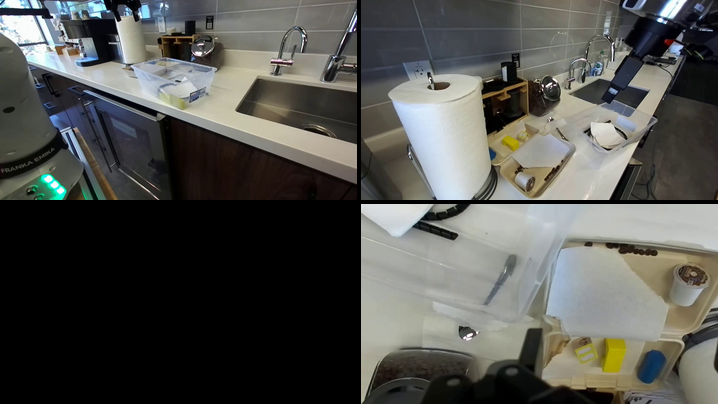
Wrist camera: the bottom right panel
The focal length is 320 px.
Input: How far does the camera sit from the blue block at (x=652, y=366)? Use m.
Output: 0.541 m from the camera.
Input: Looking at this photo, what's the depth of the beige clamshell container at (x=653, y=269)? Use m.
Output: Maybe 0.451 m.
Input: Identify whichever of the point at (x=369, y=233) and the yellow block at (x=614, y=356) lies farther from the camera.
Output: The yellow block at (x=614, y=356).
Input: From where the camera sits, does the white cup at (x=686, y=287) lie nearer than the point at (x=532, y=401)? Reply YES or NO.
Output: NO
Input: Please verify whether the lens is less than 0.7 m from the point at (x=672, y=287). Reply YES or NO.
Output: YES
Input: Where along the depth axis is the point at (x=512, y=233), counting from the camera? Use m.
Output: About 0.427 m.
